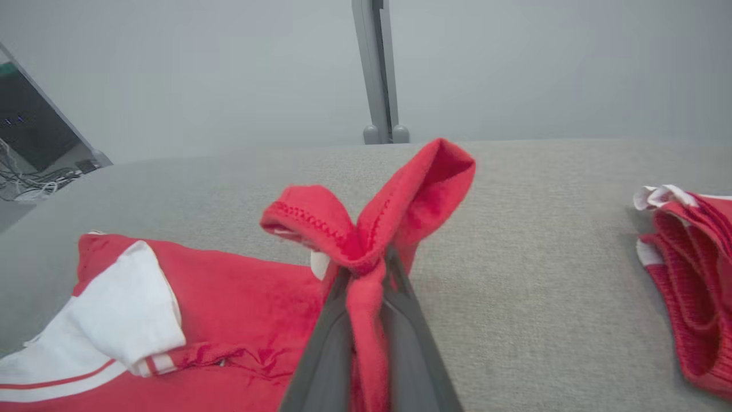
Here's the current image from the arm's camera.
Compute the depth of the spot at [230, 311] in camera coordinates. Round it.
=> Roughly 8 inches.
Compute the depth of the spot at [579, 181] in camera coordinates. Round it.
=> Roughly 11 inches.
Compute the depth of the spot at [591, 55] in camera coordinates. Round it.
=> Roughly 19 inches.
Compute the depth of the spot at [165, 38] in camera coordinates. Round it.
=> Roughly 25 inches.
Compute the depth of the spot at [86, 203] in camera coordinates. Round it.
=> Roughly 17 inches.
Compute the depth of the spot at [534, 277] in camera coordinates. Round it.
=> Roughly 8 inches.
